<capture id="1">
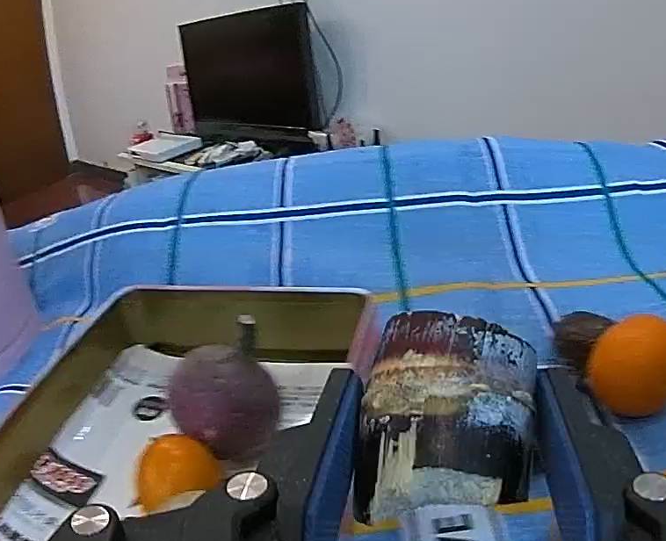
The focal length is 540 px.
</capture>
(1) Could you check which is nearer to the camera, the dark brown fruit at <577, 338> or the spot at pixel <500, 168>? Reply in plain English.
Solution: Comparing the dark brown fruit at <577, 338> with the spot at pixel <500, 168>, the nearer to the camera is the dark brown fruit at <577, 338>.
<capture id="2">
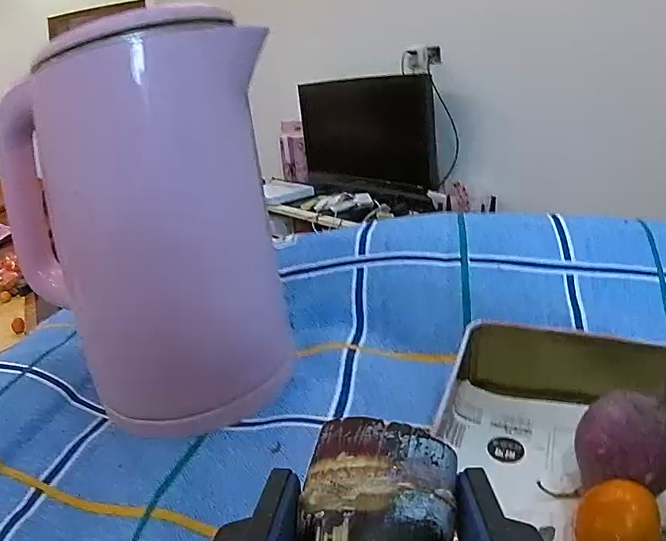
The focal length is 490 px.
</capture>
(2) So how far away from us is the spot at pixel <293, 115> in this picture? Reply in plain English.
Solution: Along the camera's viewing axis, the spot at pixel <293, 115> is 100.5 in out.
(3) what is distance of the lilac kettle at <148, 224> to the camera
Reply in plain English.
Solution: The distance between the lens and the lilac kettle at <148, 224> is 8.9 in.
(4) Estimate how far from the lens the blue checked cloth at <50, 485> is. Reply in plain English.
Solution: In camera coordinates, the blue checked cloth at <50, 485> has a depth of 8.5 in.
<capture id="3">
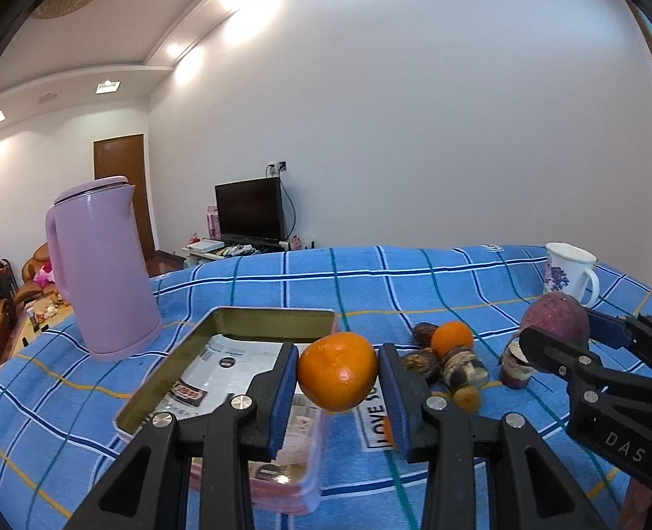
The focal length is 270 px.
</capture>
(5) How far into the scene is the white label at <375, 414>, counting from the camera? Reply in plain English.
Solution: Judging by eye, the white label at <375, 414> is 7.7 in from the camera.
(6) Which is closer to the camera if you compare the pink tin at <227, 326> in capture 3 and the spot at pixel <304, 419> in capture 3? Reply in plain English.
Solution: Of the pink tin at <227, 326> in capture 3 and the spot at pixel <304, 419> in capture 3, nearest the camera position is the spot at pixel <304, 419> in capture 3.
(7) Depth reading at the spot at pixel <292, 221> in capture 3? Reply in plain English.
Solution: The spot at pixel <292, 221> in capture 3 has a depth from the camera of 75.5 in.
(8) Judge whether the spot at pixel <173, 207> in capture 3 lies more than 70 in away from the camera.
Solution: yes
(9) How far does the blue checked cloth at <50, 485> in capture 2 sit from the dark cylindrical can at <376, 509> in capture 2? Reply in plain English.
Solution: The direct distance between the dark cylindrical can at <376, 509> in capture 2 and the blue checked cloth at <50, 485> in capture 2 works out to 8.6 in.
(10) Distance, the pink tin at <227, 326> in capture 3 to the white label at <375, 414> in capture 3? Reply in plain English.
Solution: A string stretched from the pink tin at <227, 326> in capture 3 to the white label at <375, 414> in capture 3 would measure 8.0 in.
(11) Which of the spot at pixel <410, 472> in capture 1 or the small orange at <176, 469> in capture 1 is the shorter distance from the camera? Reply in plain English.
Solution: For the spot at pixel <410, 472> in capture 1 versus the small orange at <176, 469> in capture 1, closer to the camera is the spot at pixel <410, 472> in capture 1.
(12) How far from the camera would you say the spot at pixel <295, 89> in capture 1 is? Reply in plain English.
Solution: The depth of the spot at pixel <295, 89> in capture 1 is 69.9 in.
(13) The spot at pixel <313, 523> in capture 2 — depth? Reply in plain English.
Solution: The camera sees the spot at pixel <313, 523> in capture 2 at a depth of 3.7 in.
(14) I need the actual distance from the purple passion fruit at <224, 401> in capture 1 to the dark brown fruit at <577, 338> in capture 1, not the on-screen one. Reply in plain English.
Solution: Going straight from the purple passion fruit at <224, 401> in capture 1 to the dark brown fruit at <577, 338> in capture 1 covers 6.4 in.
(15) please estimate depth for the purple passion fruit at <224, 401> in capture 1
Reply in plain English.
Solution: The purple passion fruit at <224, 401> in capture 1 appears at a camera distance of 8.2 in.
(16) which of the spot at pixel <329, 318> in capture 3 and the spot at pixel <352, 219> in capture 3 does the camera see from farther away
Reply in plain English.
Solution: Between the spot at pixel <329, 318> in capture 3 and the spot at pixel <352, 219> in capture 3, the more distant from the lens is the spot at pixel <352, 219> in capture 3.
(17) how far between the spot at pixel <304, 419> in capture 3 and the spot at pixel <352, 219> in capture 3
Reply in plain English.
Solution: The spot at pixel <352, 219> in capture 3 lies at a distance from the spot at pixel <304, 419> in capture 3 of about 59.1 in.
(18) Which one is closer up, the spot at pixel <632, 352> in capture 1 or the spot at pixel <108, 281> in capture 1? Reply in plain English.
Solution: Checking the spot at pixel <632, 352> in capture 1 against the spot at pixel <108, 281> in capture 1, the one with less depth is the spot at pixel <632, 352> in capture 1.
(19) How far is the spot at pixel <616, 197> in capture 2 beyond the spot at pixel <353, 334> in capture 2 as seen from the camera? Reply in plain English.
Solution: From the viewpoint, the spot at pixel <616, 197> in capture 2 is farther than the spot at pixel <353, 334> in capture 2 by approximately 38.2 in.
